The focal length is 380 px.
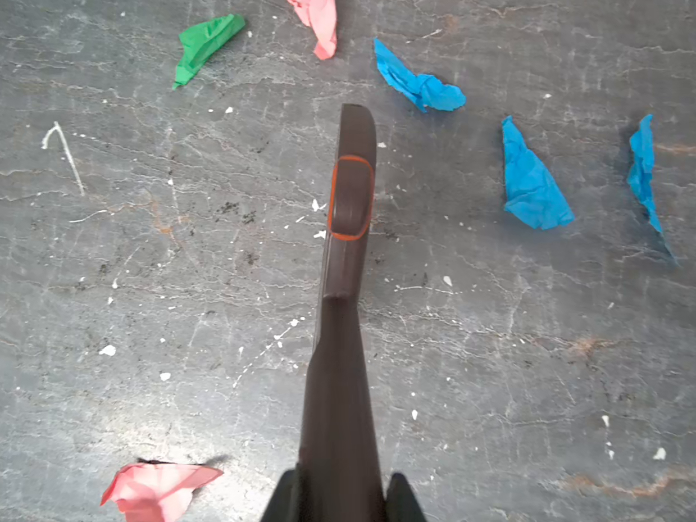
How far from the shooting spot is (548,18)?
34.8 centimetres

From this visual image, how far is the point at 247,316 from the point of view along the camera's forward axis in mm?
310

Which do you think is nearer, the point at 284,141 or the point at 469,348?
the point at 469,348

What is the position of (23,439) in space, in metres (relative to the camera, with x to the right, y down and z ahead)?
(-0.263, 0.136, 0.297)

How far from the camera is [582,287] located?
1.029ft

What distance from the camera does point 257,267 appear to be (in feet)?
1.04

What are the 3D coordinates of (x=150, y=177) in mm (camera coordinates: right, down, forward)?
(-172, -67, 328)

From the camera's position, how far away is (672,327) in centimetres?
30.9

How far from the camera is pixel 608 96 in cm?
33.8

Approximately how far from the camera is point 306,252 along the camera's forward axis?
318mm

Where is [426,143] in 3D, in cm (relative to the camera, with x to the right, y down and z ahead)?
(6.7, -9.5, 33.2)

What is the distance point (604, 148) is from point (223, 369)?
367mm

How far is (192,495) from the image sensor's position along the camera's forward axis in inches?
11.43

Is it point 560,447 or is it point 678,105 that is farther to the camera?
point 678,105

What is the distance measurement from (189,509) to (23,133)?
33.5 cm

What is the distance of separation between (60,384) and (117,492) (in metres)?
0.10

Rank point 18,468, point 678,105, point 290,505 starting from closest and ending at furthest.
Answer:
point 290,505 < point 18,468 < point 678,105

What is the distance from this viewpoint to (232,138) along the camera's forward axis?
0.33 m

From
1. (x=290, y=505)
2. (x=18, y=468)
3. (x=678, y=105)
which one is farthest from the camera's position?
(x=678, y=105)

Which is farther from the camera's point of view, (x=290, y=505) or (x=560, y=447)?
(x=560, y=447)

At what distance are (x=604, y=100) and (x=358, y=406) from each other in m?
0.36

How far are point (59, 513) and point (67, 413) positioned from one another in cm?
7.2

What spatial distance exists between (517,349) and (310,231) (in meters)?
0.19
